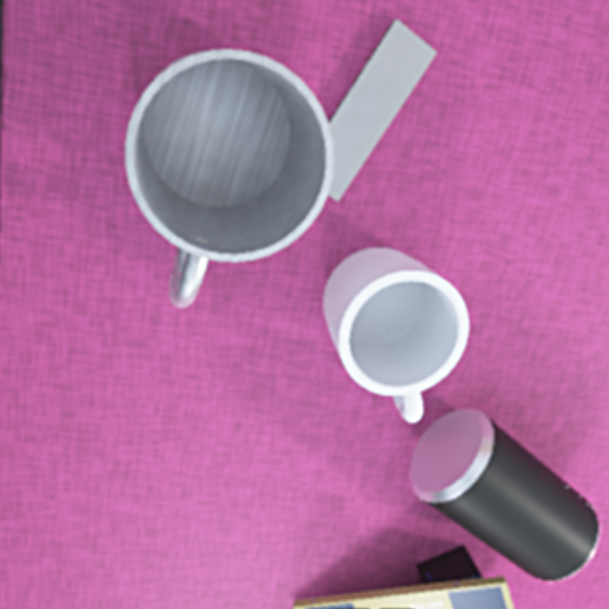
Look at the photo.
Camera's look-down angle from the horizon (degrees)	68
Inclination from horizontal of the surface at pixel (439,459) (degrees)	90
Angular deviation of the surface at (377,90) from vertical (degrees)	90
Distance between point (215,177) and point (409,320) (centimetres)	14
